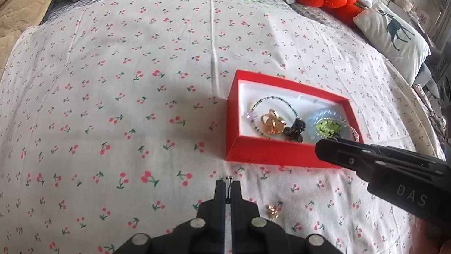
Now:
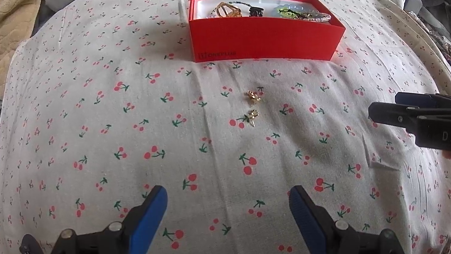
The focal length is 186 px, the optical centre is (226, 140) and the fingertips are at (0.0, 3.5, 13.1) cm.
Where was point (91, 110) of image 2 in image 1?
[113, 194]
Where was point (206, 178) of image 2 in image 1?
out of view
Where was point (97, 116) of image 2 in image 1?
[122, 204]
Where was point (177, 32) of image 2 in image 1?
[208, 110]
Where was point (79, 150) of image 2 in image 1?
[102, 232]
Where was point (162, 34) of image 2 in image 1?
[193, 109]
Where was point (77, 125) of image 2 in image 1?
[96, 203]
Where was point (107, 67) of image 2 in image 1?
[128, 138]
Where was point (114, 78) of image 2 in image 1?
[139, 161]
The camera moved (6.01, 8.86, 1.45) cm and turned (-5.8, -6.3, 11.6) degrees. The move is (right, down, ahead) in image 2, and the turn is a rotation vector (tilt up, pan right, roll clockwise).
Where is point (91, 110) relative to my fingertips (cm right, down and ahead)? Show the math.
Same point in image 1: (113, 194)
Lens distortion: too large to triangulate
Depth by eye ≈ 15.8 cm
Right of the camera ≈ -14.5 cm
Down from the camera ≈ -3.2 cm
Offset = (right, down, depth) - fingertips = (-14.5, -3.2, 15.8) - (0.0, 3.5, 13.1) = (-14.5, -6.7, 2.7) cm
If I closed now, would that point be between the fingertips? no
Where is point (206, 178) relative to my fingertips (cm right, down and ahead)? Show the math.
Same point in image 1: out of view, so can't triangulate
Depth by eye ≈ 13.6 cm
Right of the camera = (x - centre x) * depth / focal length = (206 - 226) * 13.6 / 186 = -1.5 cm
Down from the camera = (y - centre y) * depth / focal length = (178 - 140) * 13.6 / 186 = 2.8 cm
Offset = (right, down, depth) - fingertips = (-1.5, 2.8, 13.6) - (0.0, 3.5, 13.1) = (-1.5, -0.7, 0.5) cm
If I closed now, would that point be between the fingertips? maybe
